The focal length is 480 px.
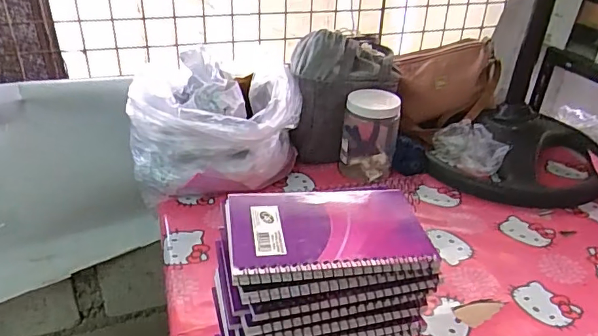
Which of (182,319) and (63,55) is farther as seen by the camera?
(63,55)

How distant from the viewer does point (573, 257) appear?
743 millimetres

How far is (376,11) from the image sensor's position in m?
1.04

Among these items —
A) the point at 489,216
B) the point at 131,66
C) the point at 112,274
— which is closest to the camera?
the point at 489,216

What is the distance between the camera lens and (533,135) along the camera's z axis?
3.163 ft

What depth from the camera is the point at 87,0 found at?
84.4 centimetres

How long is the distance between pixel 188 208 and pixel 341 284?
0.57 metres

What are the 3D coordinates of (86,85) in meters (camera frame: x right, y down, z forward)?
(-0.397, -0.155, 0.892)

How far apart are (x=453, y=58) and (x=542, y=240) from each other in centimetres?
42.2

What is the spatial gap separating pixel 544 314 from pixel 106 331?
0.94 metres

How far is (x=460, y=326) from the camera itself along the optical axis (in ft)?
2.02

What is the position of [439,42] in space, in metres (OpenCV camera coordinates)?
(0.330, -0.296, 1.122)

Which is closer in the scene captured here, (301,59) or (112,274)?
(301,59)

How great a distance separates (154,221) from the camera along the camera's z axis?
3.337 ft

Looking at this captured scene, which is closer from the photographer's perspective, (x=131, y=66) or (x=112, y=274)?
(x=131, y=66)

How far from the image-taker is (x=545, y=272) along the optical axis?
70.7 centimetres

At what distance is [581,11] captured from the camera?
104.9 cm

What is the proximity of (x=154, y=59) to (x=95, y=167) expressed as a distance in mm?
243

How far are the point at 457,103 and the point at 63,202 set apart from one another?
0.83 metres

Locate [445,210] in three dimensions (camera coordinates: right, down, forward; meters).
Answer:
(0.260, 0.076, 0.845)

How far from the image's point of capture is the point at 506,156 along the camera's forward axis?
2.948 ft

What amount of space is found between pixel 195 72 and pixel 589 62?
853 millimetres

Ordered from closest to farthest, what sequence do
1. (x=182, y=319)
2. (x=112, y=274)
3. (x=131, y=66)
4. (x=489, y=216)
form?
(x=182, y=319), (x=489, y=216), (x=131, y=66), (x=112, y=274)
